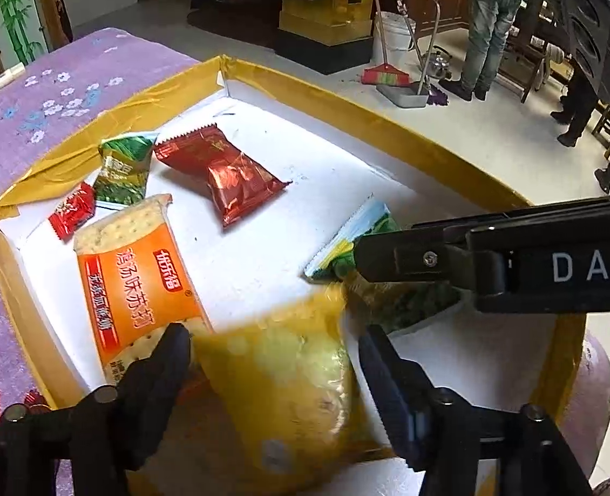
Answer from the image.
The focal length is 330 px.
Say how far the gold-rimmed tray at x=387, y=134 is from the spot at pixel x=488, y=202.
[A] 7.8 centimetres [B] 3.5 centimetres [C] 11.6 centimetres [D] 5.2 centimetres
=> A
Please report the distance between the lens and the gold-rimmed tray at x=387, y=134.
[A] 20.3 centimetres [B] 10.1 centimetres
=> A
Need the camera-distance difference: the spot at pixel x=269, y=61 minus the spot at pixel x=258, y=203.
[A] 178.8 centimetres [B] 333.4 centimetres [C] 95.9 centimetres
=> A
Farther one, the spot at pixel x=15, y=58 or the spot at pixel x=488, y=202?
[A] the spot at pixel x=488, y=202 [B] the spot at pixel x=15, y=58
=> B
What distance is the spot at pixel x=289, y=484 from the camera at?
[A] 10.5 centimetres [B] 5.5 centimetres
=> A
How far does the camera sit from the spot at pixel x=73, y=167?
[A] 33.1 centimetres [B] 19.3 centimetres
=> B
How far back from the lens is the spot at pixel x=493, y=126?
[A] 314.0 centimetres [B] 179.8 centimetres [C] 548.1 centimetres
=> B
